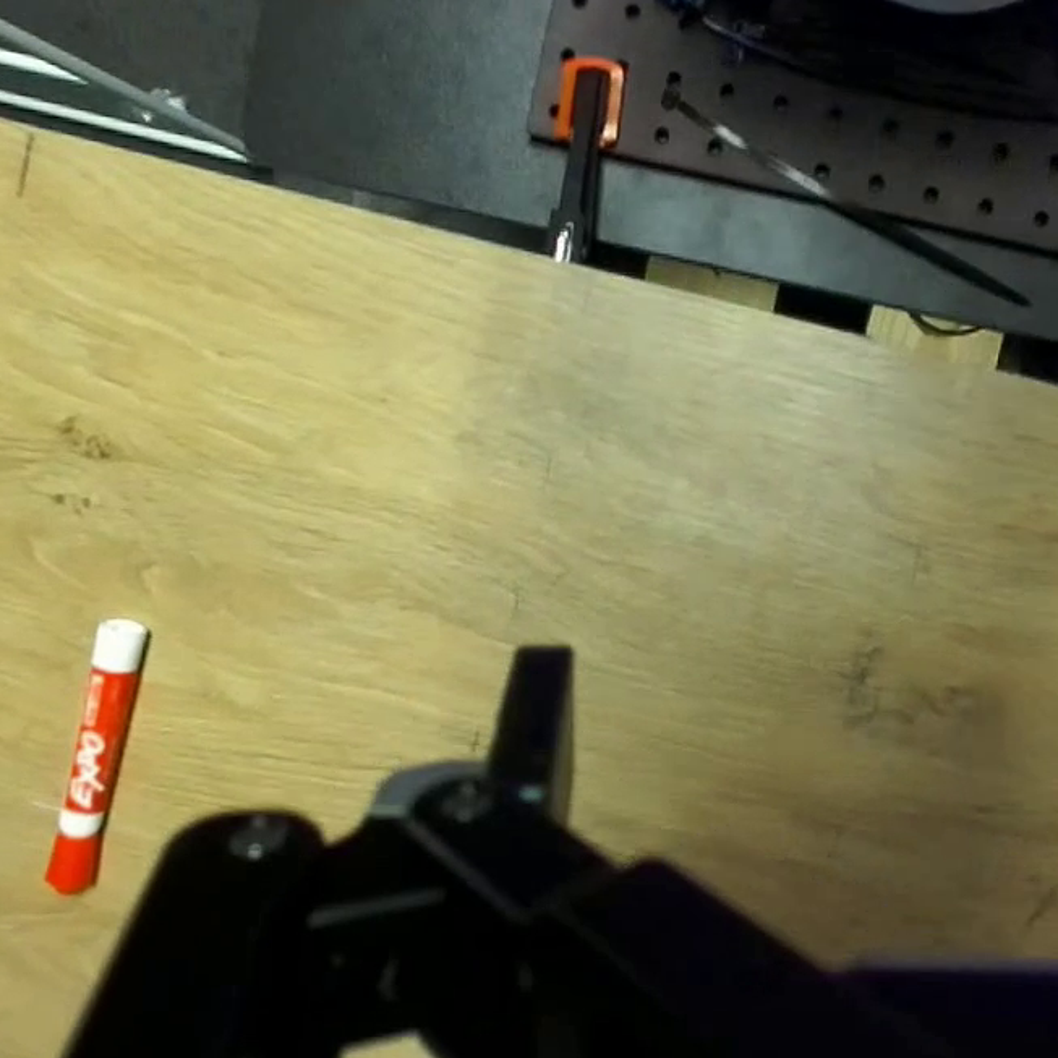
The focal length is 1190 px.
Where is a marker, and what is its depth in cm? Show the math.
Pixel: (96, 752)
Endpoints: (69, 894), (126, 620)
Apparent size = √((126 - 69)² + (894 - 620)²) = 280 px
Actual size ≈ 12.7 cm
Distance from the camera = focal length × actual size / apparent size = 1190 × 12.7 / 280 = 54.0 cm
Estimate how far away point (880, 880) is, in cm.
49.0
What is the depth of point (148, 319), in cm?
48.2
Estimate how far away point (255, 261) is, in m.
0.476
